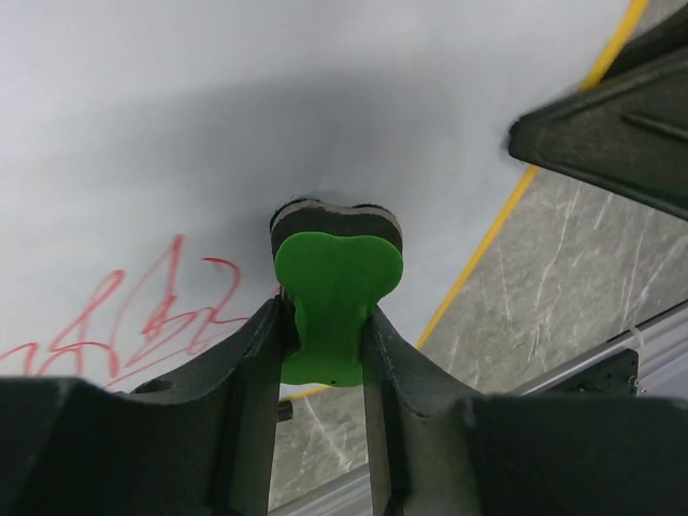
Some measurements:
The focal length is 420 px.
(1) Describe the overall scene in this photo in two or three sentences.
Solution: Dark gripper fingers hold a green object with a dark layer along one edge above a white surface with a yellow border. Red handwriting is visible on the white surface. Around it is a grey surface with pale vein-like streaks, and metallic rails appear at the lower right.
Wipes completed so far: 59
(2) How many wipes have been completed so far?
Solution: So far, 59 wipes have been completed.
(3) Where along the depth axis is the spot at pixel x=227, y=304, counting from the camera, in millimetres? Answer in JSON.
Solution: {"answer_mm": 172}
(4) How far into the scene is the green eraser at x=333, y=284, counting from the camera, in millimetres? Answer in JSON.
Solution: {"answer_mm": 118}
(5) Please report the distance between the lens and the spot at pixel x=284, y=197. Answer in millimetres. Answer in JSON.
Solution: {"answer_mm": 144}
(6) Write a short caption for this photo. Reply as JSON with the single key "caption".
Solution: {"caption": "A gripper holds a green object over a white surface with red writing"}
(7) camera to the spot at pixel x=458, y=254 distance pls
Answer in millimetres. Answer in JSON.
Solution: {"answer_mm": 204}
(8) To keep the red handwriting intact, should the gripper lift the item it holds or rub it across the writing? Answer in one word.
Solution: Lift
